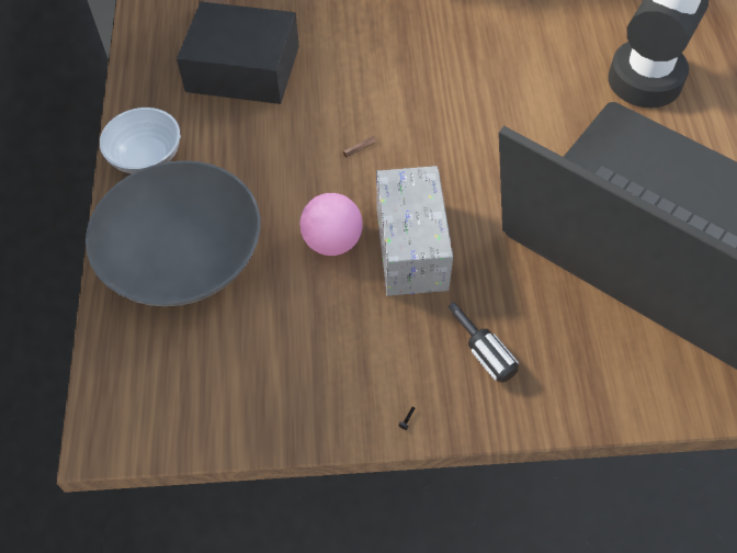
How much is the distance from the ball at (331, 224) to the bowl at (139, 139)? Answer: 29.4 cm.
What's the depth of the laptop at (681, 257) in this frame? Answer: 74.7 cm.
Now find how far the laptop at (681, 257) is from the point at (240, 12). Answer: 61.9 cm.
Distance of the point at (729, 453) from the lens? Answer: 180.2 cm.
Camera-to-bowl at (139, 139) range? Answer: 104.1 cm.
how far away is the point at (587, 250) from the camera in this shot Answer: 86.1 cm.
